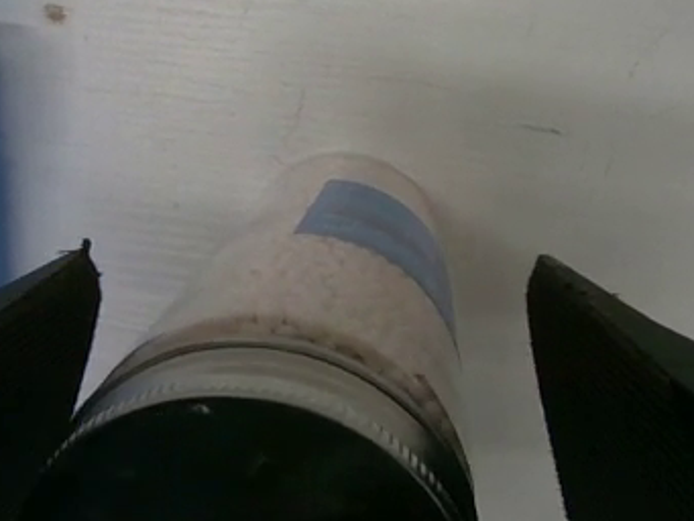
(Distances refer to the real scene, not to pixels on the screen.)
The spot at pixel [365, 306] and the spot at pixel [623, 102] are 14 centimetres apart.
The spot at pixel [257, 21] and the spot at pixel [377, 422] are 16 centimetres apart.
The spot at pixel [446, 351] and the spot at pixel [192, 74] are 13 centimetres apart.
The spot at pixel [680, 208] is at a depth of 23 centimetres.
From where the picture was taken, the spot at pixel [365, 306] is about 12 centimetres away.
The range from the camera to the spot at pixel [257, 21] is 22 centimetres.
